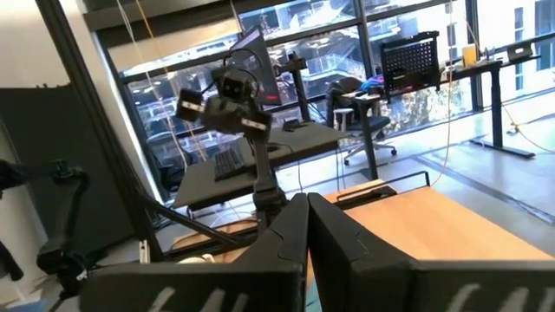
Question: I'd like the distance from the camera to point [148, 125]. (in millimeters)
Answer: 3529 millimeters

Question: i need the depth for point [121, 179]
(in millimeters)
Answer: 729 millimeters

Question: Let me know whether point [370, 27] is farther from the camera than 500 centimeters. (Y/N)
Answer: N

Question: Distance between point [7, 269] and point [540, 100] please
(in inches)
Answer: 241.7 inches

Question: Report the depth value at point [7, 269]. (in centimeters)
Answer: 223.2 centimeters

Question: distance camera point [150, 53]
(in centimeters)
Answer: 336.8 centimeters

